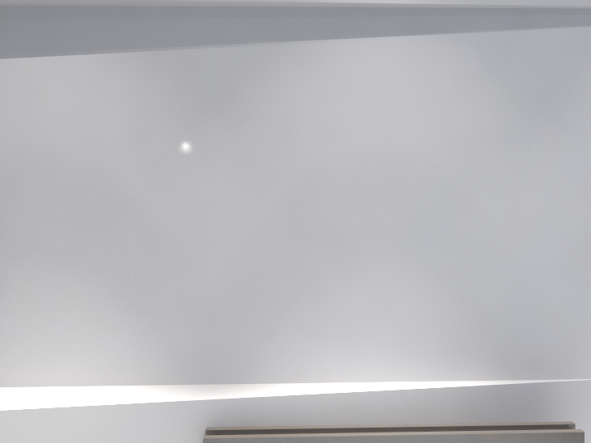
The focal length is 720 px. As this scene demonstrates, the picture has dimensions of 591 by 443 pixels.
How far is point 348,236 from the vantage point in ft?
6.91

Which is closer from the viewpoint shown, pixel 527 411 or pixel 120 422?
pixel 120 422

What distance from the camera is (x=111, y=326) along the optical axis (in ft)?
6.90

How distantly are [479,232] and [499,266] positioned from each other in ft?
0.39

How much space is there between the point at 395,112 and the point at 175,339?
928mm

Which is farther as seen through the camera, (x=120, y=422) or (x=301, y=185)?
(x=301, y=185)

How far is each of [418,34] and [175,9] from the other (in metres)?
0.70

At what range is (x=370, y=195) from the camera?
6.88 ft

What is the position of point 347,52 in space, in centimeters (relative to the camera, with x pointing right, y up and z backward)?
(15, 49, -206)

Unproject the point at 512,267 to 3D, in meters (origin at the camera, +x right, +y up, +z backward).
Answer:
(0.64, -0.14, -2.13)

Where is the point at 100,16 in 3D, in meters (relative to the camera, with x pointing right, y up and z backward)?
(-0.55, 0.58, -2.03)

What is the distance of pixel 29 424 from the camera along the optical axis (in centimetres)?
193

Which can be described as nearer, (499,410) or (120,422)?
(120,422)

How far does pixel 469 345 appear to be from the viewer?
2.14 m

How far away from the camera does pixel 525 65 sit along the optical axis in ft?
6.83

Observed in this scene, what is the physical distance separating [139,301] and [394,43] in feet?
3.46

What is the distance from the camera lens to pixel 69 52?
204 cm

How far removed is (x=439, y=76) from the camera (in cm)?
208

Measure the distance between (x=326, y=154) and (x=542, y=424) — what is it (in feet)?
3.19

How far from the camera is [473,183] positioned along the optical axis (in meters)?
2.10

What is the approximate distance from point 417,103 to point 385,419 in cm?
92
